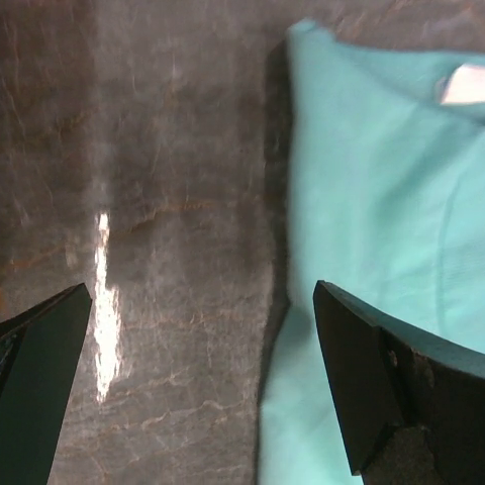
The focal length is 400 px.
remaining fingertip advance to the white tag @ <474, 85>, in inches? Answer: 4.2
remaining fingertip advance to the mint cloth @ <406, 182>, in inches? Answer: 3.0
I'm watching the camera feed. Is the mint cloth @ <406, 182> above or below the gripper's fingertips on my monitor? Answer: above
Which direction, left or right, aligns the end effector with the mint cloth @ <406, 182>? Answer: right
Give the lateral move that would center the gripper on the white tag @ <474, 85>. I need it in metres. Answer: right: 0.138
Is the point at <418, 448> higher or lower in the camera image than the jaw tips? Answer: lower
